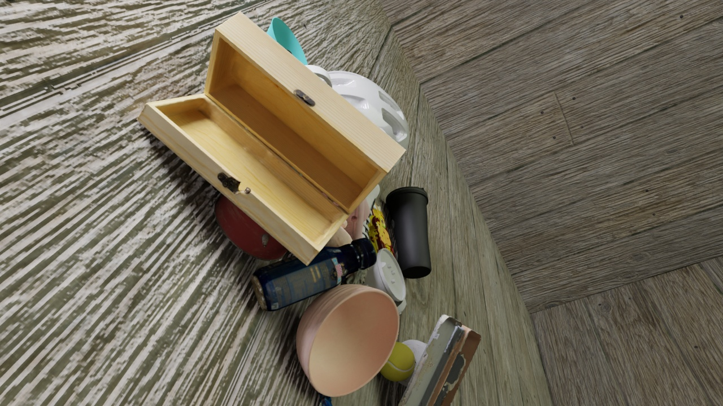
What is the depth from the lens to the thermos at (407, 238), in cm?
125.3
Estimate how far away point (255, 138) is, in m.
0.55
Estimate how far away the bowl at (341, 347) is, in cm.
69.1
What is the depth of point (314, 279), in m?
0.63
